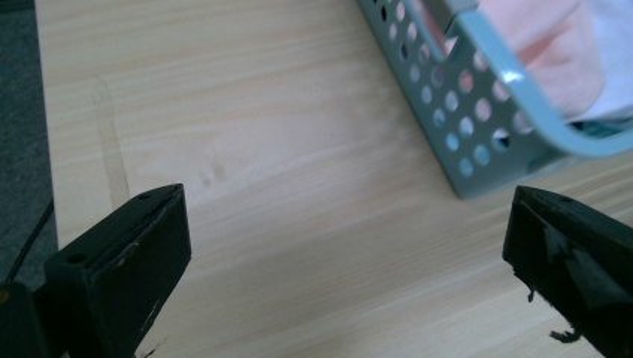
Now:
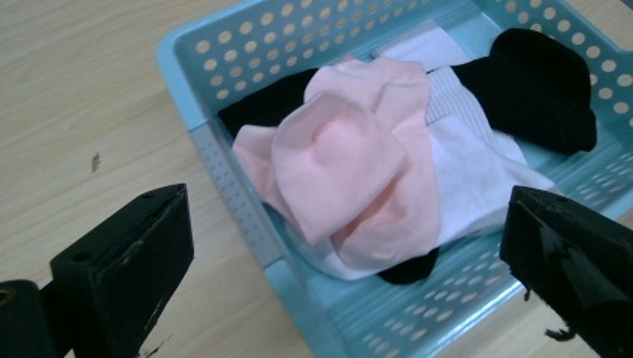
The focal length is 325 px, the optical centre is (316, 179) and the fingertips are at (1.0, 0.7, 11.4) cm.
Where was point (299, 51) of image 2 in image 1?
out of view
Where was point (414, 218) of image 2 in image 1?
[579, 66]
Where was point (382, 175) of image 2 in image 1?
[544, 23]
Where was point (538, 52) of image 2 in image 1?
out of view
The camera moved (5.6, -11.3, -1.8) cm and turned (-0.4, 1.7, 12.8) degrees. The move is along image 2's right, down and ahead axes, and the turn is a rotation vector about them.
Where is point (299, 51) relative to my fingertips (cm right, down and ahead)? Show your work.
Same point in image 1: out of view, so can't triangulate
Estimated depth ≈ 25.0 cm
Right of the camera = (x − centre x) × depth ÷ focal length = (299 − 316) × 25.0 ÷ 325 = -1.3 cm
Down from the camera = (y − centre y) × depth ÷ focal length = (51 − 179) × 25.0 ÷ 325 = -9.8 cm
From the fingertips = (right, down, depth) − fingertips = (-1.3, -9.8, 25.0) − (1.0, 0.7, 11.4) = (-2.3, -10.5, 13.6) cm
Would the fingertips close on that exact spot? no
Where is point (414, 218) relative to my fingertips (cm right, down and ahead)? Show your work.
Same point in image 1: (579, 66)
Lens distortion: small
Corrected for the turn = (579, 66) rotated by (0.4, -1.7, -12.8) degrees = (533, 13)
Shift in y = 13 − 218 = -205 px
Pixels from centre = 13 − 179 = -166 px
Depth = (focal length × move down − pixels from centre × move ahead) ÷ shift = (325 × (-11.3) − (-166) × (-1.8)) ÷ (-205) = (-3672.5 − 298.8) ÷ (-205) = -3971.3 ÷ (-205) = 19.4 cm
Right of the camera = (x − centre x) × depth ÷ focal length = (414 − 316) × 19.4 ÷ 325 = 5.8 cm
Down from the camera = (y − centre y) × depth ÷ focal length = (218 − 179) × 19.4 ÷ 325 = 2.3 cm
From the fingertips = (right, down, depth) − fingertips = (5.8, 2.3, 19.4) − (1.0, 0.7, 11.4) = (4.8, 1.6, 8.0) cm
Would the fingertips close on that exact spot? no
